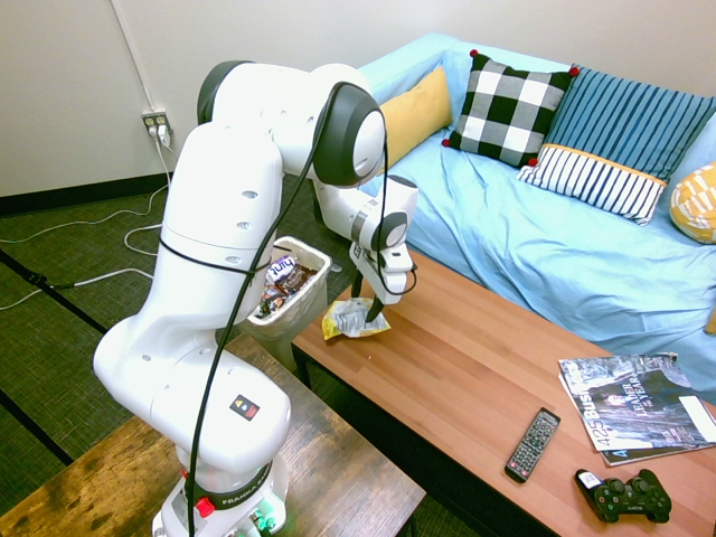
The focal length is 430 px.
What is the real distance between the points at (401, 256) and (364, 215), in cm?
15.4
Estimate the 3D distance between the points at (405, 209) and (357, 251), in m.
0.215
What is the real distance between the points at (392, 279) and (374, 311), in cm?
12.7
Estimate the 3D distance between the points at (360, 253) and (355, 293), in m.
0.113
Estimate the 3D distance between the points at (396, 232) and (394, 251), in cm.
9.6
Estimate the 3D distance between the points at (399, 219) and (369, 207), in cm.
6.3
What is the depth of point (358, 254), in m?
1.045
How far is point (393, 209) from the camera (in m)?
0.832
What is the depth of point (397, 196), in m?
0.852
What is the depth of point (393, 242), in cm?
85.1
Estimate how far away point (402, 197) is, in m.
0.858
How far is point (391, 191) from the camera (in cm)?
85.4
